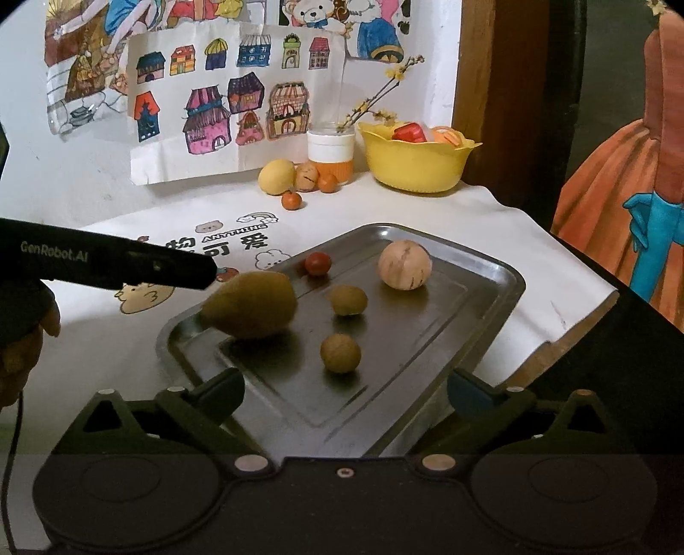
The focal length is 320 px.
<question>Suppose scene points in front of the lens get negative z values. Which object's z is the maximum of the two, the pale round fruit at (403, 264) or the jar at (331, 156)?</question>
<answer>the pale round fruit</answer>
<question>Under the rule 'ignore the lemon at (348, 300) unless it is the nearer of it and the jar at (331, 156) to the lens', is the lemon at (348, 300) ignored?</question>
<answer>no</answer>
